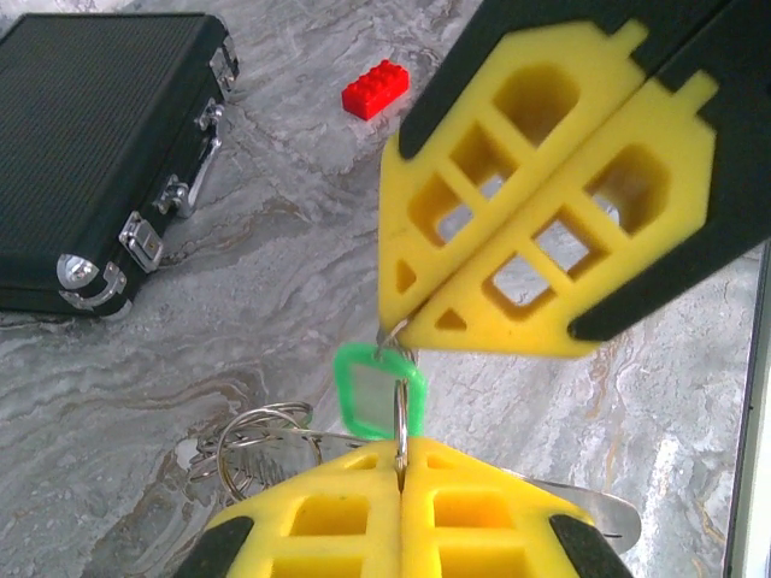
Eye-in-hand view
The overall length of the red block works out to 69 millimeters.
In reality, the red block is 34 millimeters wide.
